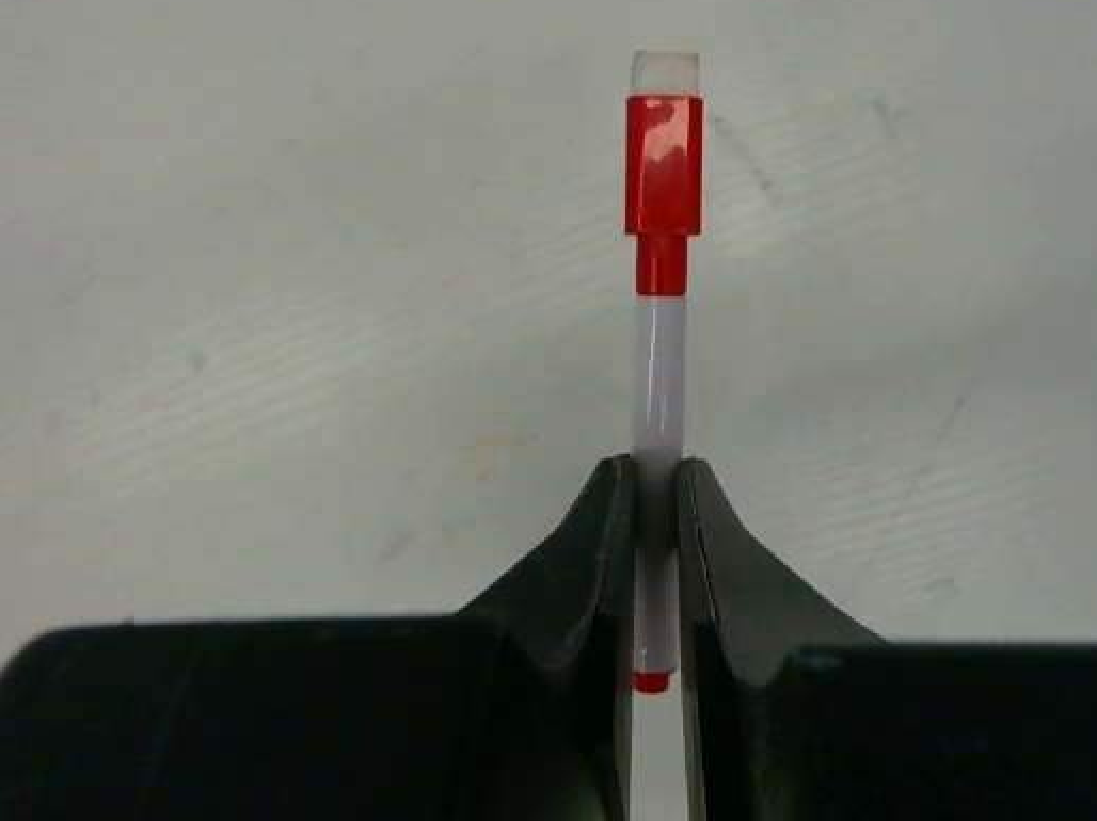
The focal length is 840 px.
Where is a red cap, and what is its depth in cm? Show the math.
Position in the image: (662, 122)
Edge pixels: (662, 295), (666, 97)
Size in the image = √((666 - 662)² + (295 - 97)²) = 198 px
Physical size ≈ 3.3 cm
Depth = focal length × physical size / size in the image = 840 × 3.3 / 198 = 14.0 cm
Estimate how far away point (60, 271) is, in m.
0.231
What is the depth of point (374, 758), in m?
0.034
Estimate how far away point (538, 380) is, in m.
0.226
